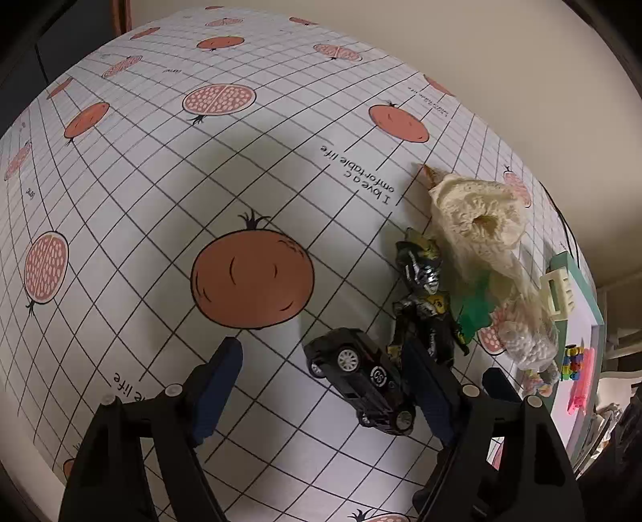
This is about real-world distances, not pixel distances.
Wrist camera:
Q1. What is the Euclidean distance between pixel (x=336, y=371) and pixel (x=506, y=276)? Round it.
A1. 12 cm

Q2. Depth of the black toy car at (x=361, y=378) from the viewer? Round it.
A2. 11 cm

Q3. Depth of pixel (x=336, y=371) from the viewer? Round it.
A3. 11 cm

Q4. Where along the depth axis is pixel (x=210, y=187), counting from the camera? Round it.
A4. 15 cm

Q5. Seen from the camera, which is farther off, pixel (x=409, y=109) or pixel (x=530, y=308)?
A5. pixel (x=409, y=109)

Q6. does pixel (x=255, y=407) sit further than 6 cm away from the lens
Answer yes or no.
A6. yes

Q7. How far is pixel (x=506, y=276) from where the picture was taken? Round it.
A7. 12 cm

